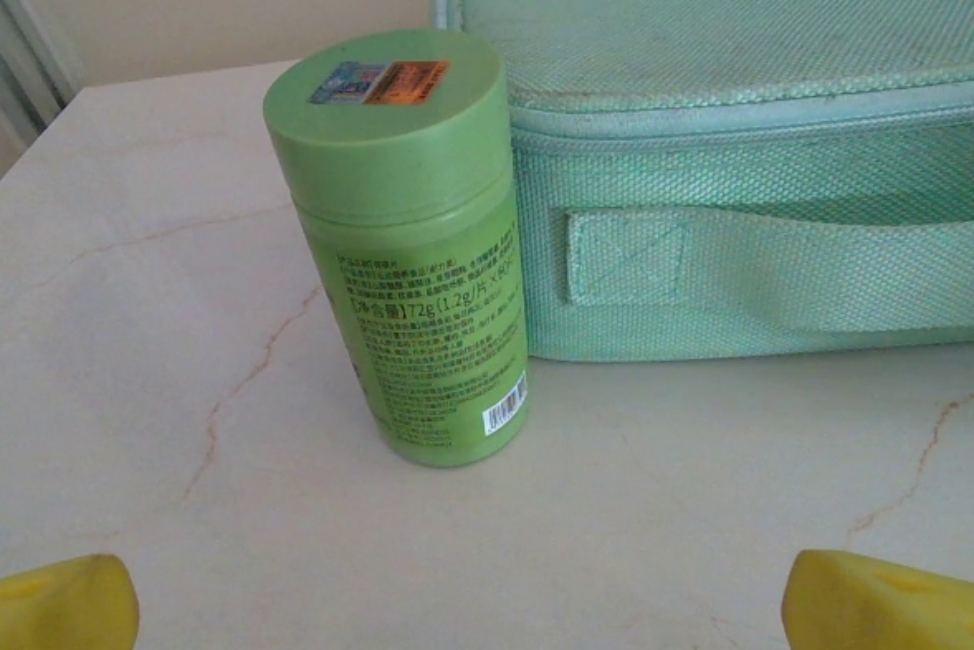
[request] Along the gripper's pointing direction, would the green bottle at pixel x=405, y=247 lie beyond a 3 cm advance?
1) No
2) Yes
[reply] 2)
[request] quick check: the green bottle at pixel x=405, y=247 left or right of the tool tip
1) right
2) left
[reply] 2)
[request] does the mint-green zip case at pixel x=743, y=164 fall within 5.5 cm of gripper tips
1) Yes
2) No
[reply] 2)
[request] Given the wrist camera frame, should the end effector be moved up or down to point directly at the green bottle at pixel x=405, y=247?
1) down
2) up
[reply] 2)
